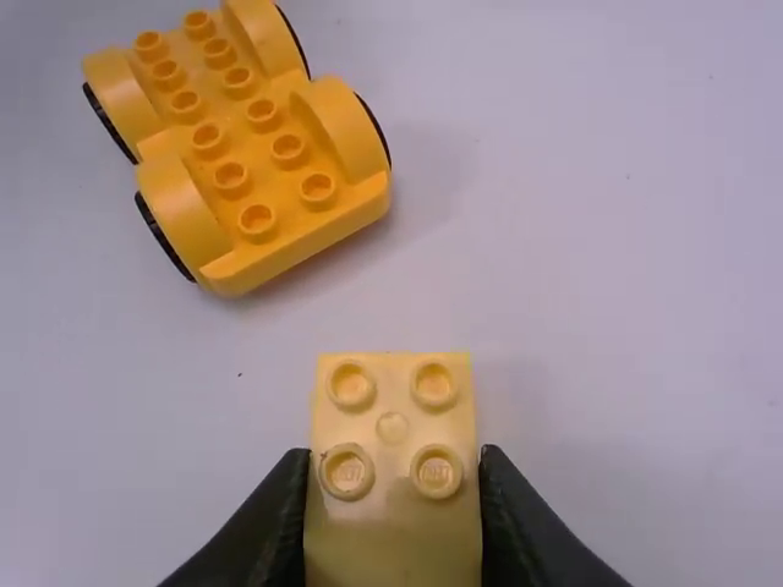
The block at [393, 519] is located 1.3 cm from the end effector's fingertips.
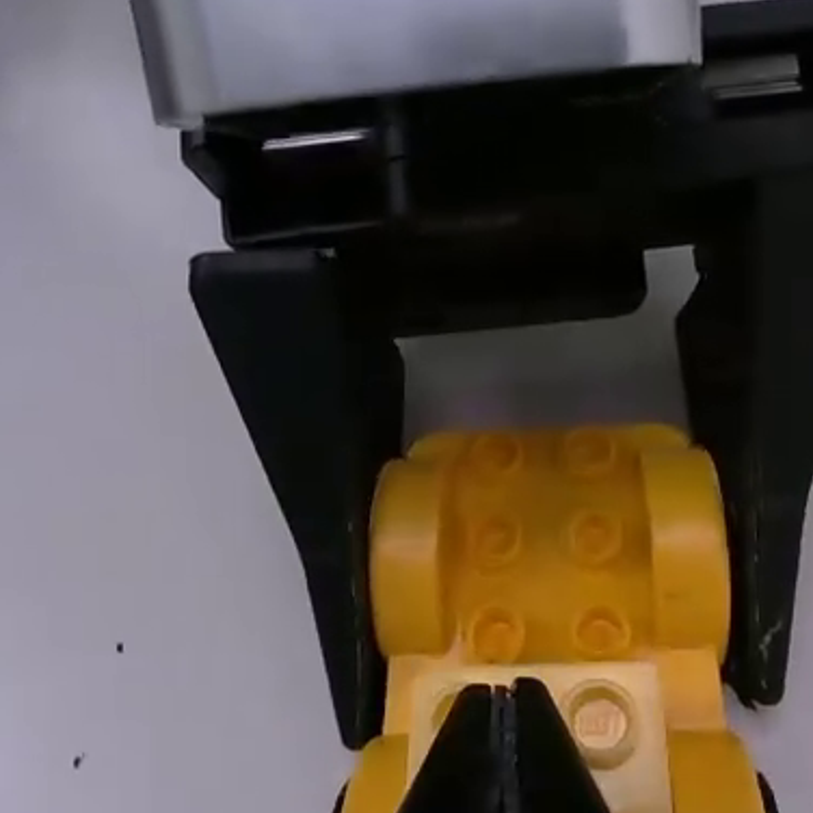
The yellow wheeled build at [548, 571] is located 3.4 cm from the end effector's fingertips.
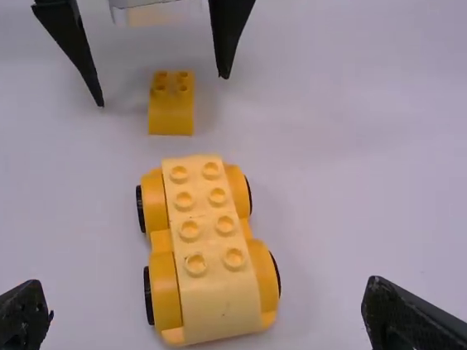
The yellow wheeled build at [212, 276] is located 3.7 cm from the end effector's fingertips.
